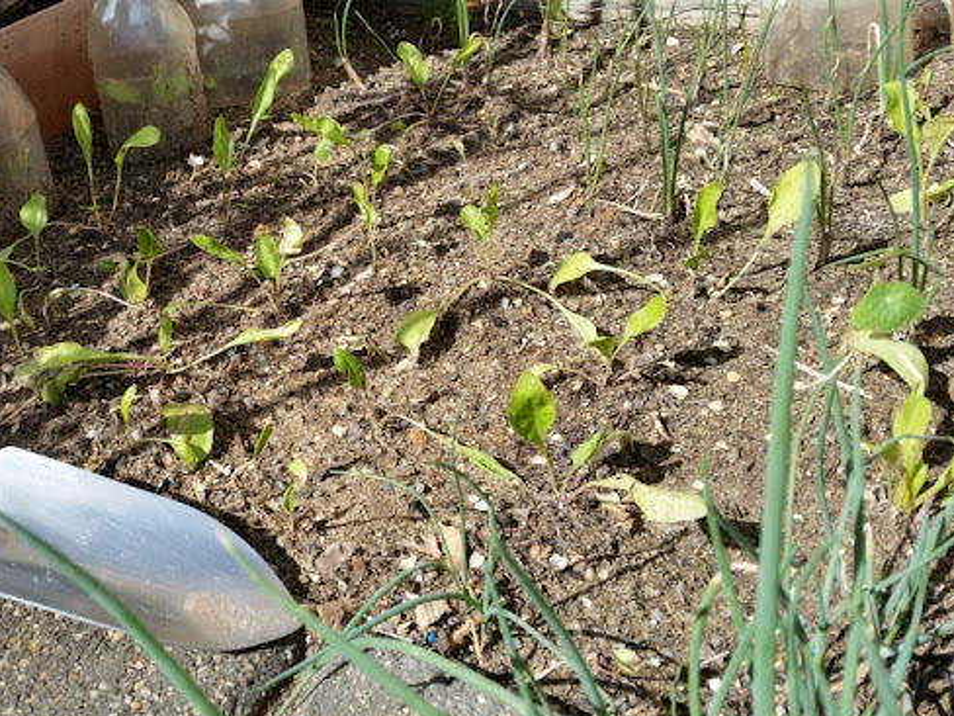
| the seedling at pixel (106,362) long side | 16.0 cm. |
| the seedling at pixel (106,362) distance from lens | 116.7 cm. |
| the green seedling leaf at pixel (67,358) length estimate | 6.7 cm. |
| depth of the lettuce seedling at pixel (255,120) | 134.2 cm. |
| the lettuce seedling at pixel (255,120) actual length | 11.9 cm. |
